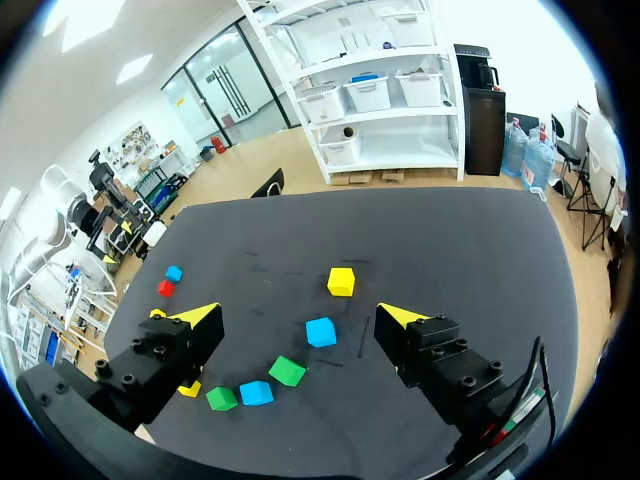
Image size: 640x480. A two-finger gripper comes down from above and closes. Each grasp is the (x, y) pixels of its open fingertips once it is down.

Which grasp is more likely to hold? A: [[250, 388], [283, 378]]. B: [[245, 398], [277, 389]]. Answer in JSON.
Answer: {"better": "B", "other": "blocked"}

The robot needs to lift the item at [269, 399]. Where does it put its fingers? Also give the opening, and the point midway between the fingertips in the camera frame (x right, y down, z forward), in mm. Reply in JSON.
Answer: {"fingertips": [[244, 375], [279, 414]], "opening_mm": 81, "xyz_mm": [-61, 220, 220]}

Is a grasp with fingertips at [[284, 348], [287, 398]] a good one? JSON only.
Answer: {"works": true}

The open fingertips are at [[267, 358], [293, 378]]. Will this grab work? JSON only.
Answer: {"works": false, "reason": "finger_hits_object"}

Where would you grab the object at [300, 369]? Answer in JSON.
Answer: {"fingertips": [[281, 397], [306, 349]]}

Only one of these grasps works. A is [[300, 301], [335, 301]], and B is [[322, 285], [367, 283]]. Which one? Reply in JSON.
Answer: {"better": "B", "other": "slips"}

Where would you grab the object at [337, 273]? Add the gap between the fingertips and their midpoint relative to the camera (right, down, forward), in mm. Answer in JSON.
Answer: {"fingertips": [[326, 284], [362, 285]], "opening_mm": 53, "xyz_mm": [56, 76, 297]}

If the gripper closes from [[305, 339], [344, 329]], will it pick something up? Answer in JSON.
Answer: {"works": true}

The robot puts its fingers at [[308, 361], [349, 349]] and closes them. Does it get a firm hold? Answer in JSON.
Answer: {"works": false, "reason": "misses"}

